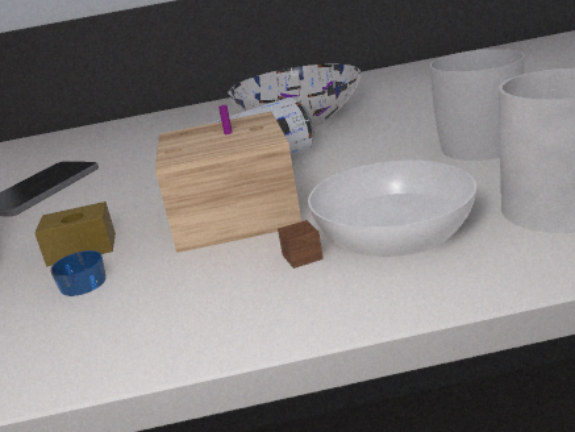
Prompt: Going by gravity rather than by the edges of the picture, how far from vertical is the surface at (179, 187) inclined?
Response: approximately 0°

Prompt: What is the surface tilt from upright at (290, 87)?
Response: approximately 40°

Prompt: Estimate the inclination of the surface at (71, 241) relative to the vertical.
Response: approximately 0°

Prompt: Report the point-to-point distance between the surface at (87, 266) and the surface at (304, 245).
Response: approximately 7.6 inches

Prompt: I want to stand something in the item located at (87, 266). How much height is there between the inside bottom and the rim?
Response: approximately 0.6 inches

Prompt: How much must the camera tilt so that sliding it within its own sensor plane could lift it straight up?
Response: approximately 24°

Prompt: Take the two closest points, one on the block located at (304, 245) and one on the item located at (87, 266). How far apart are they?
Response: approximately 5.8 inches

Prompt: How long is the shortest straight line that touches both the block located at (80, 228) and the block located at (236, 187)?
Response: approximately 2.3 inches

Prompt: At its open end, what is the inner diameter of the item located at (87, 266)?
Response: approximately 1.6 inches

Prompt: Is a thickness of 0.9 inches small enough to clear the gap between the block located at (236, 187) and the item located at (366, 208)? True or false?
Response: false

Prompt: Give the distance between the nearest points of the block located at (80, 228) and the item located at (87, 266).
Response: approximately 1.2 inches

